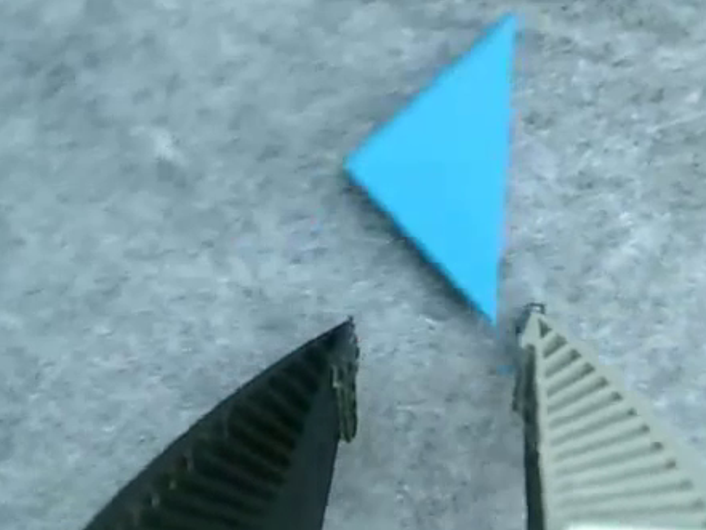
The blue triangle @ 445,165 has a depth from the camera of 11.0 cm.
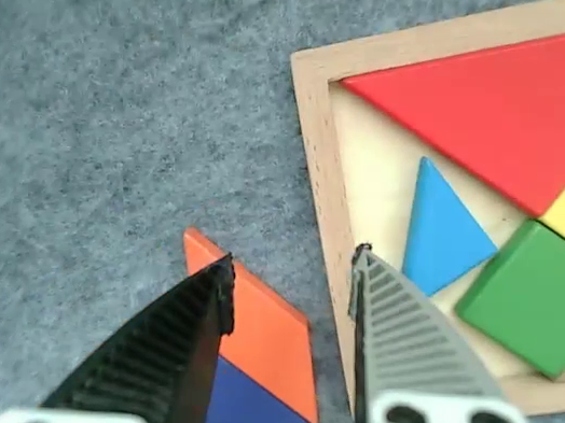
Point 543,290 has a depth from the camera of 14.4 cm.
